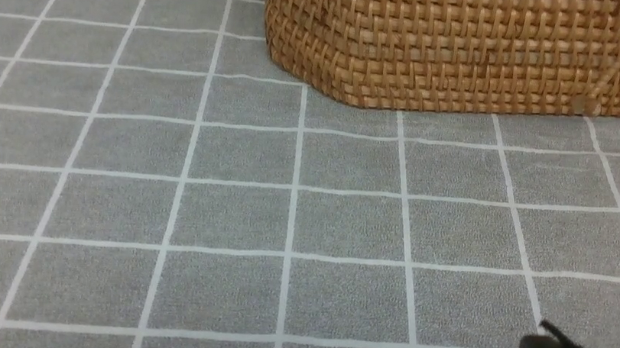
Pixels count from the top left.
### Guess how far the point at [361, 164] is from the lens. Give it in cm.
30.9

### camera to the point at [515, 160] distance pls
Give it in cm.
31.7

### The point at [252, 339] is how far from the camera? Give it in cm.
23.9

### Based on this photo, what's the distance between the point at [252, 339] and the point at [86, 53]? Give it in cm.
19.3

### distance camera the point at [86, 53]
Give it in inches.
14.1

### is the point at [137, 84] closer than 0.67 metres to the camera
yep

